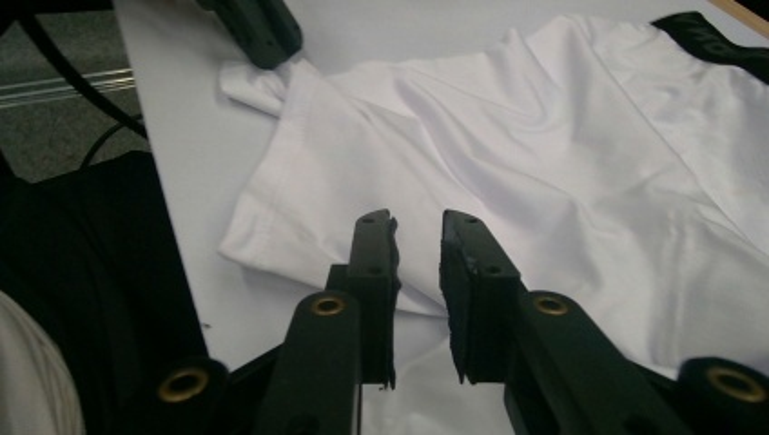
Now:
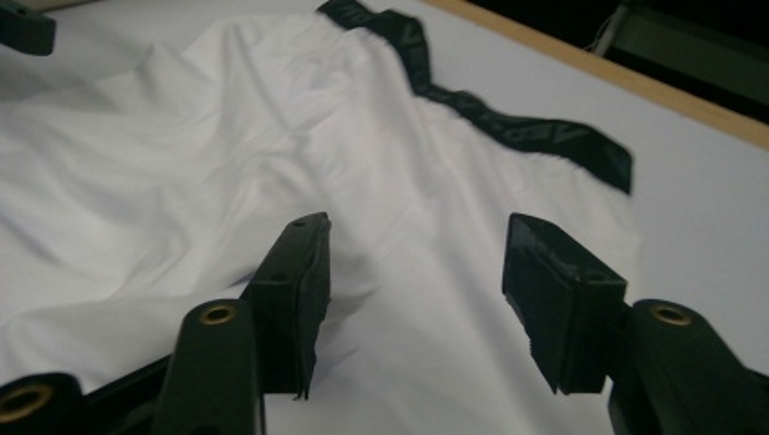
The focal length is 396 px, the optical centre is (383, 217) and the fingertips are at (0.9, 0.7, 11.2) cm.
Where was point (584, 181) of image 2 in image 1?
out of view
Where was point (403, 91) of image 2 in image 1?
out of view
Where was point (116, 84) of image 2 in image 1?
[476, 64]
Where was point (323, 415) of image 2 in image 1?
out of view
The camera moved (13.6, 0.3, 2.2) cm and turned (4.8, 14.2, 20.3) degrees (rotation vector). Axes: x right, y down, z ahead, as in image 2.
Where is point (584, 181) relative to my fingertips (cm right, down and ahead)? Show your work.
Match in image 1: out of view, so can't triangulate
Depth ≈ 24.2 cm
Right of the camera = (x - centre x) * depth / focal length = (584 - 383) * 24.2 / 396 = 12.3 cm
Down from the camera = (y - centre y) * depth / focal length = (181 - 217) * 24.2 / 396 = -2.2 cm
Offset = (right, down, depth) - fingertips = (12.3, -2.2, 24.2) - (0.9, 0.7, 11.2) = (11.4, -2.9, 13.0) cm
Between the fingers? no
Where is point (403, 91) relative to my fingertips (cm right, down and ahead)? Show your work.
Match in image 1: out of view, so can't triangulate
Depth ≈ 28.4 cm
Right of the camera = (x - centre x) * depth / focal length = (403 - 383) * 28.4 / 396 = 1.4 cm
Down from the camera = (y - centre y) * depth / focal length = (91 - 217) * 28.4 / 396 = -9.0 cm
Offset = (right, down, depth) - fingertips = (1.4, -9.0, 28.4) - (0.9, 0.7, 11.2) = (0.5, -9.7, 17.2) cm
Between the fingers? no
